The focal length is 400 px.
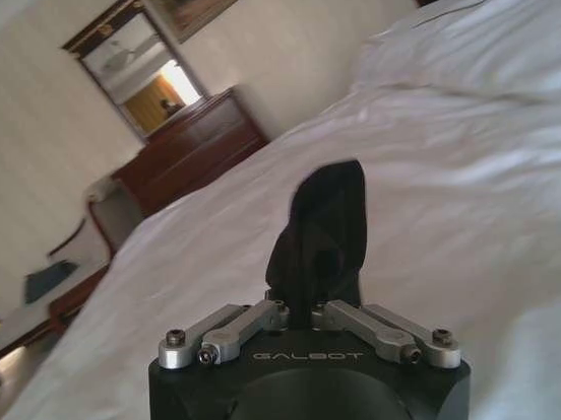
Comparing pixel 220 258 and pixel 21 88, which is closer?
pixel 220 258

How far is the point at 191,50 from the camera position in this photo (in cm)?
316.6

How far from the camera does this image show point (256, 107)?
131.62 inches

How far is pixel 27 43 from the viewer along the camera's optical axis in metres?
3.094

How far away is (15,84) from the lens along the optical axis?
3.189 metres

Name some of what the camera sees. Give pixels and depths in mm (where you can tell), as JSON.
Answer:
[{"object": "pinched cloth", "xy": [320, 222]}, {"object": "duvet", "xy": [483, 183], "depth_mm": 470}]

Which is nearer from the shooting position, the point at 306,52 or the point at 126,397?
the point at 126,397

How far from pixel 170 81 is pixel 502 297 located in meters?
3.279

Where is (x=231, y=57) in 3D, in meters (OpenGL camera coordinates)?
(-0.398, 1.237, -3.204)

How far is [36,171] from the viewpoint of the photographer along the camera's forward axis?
342.7cm

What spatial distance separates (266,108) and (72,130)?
5.419 ft

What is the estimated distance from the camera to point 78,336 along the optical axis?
91.1cm

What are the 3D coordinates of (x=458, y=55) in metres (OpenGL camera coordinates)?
(0.308, 0.268, -0.686)

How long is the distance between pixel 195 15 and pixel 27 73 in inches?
56.80

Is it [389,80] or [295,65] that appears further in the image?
[295,65]

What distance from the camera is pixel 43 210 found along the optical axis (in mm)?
3543

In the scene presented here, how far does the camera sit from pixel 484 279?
0.348 meters

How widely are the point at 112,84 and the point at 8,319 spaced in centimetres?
230.8
